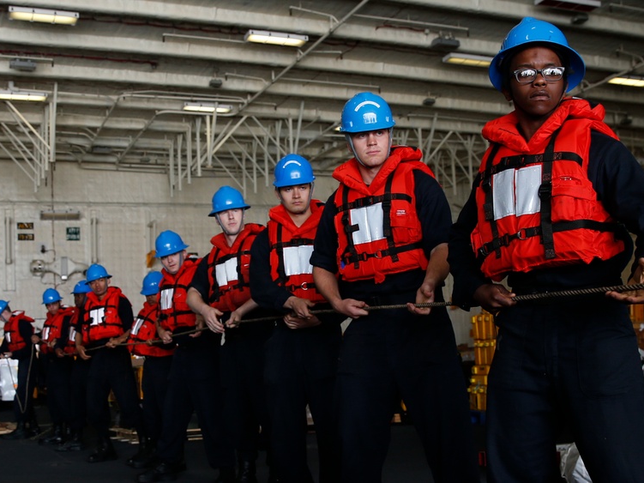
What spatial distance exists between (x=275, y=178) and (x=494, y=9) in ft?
30.8

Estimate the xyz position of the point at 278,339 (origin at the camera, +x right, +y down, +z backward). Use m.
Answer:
(-0.27, 0.60, -5.02)

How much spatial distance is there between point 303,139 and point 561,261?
2028 cm

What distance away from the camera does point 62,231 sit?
23590 mm

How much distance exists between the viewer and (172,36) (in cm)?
1514

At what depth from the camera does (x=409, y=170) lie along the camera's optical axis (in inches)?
161

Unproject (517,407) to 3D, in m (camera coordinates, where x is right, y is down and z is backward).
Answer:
(0.65, 0.56, -2.72)

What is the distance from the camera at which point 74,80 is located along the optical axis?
1697 cm

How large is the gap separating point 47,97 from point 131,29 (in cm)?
347

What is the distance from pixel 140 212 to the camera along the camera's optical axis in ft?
80.4

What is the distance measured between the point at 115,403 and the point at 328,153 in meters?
11.1

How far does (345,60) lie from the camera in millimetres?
16641

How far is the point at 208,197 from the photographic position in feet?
82.9

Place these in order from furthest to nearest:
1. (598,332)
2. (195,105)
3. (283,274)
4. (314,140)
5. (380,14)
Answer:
(314,140) > (195,105) > (380,14) > (283,274) > (598,332)

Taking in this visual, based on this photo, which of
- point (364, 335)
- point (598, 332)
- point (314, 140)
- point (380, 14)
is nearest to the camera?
point (598, 332)

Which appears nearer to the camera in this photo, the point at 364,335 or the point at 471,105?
the point at 364,335

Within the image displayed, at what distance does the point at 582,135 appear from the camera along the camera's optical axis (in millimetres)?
2672

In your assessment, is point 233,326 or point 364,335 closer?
point 364,335

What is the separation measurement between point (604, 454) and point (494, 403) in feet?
1.34

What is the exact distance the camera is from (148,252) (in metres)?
24.3

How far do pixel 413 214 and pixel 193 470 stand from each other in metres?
5.10

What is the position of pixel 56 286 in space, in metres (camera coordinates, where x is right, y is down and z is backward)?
(-7.64, 1.28, -23.40)

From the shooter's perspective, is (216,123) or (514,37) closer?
(514,37)
